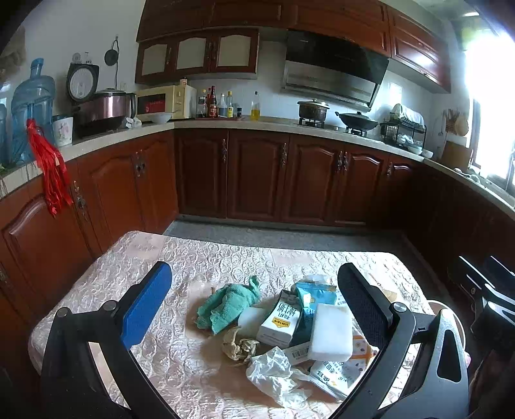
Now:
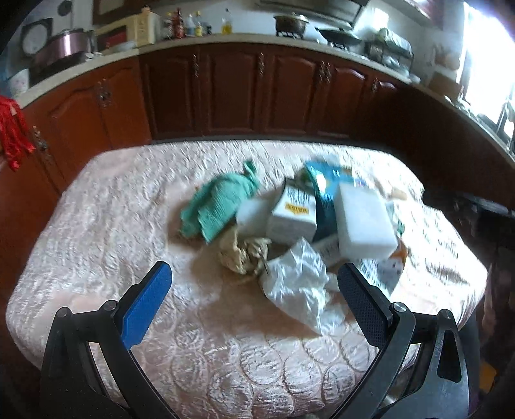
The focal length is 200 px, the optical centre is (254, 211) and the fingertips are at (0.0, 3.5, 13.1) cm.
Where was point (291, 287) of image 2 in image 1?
[264, 374]
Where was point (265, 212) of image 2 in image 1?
[259, 320]
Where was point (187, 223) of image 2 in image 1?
[202, 318]
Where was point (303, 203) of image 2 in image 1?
[287, 317]
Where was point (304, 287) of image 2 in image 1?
[273, 375]
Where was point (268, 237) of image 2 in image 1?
[257, 340]
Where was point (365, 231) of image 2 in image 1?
[325, 344]
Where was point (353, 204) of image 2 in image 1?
[323, 322]
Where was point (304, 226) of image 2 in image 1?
[283, 335]
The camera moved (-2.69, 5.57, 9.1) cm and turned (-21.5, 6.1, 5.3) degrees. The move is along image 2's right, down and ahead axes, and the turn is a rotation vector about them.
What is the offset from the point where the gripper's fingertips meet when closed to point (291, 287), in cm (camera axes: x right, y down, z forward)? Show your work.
Same point in image 1: (264, 374)
Lens distortion: too large to triangulate
Estimated depth: about 15.7 cm
Right of the camera: about 3.1 cm
Down from the camera: about 6.3 cm
From the fingertips = (right, down, depth) - fingertips = (3.1, 6.3, 15.7) - (0.0, 3.5, 13.1) = (3.1, 2.8, 2.6) cm
Between the fingers? no
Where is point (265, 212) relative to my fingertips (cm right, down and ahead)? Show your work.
Same point in image 1: (259, 320)
Lens distortion: too large to triangulate
Estimated depth: about 24.2 cm
Right of the camera = (x - centre x) * depth / focal length = (265 - 254) * 24.2 / 200 = 1.3 cm
Down from the camera = (y - centre y) * depth / focal length = (212 - 211) * 24.2 / 200 = 0.1 cm
From the fingertips = (right, down, depth) - fingertips = (1.3, 0.1, 24.2) - (0.0, 3.5, 13.1) = (1.3, -3.4, 11.1) cm
Between the fingers? no
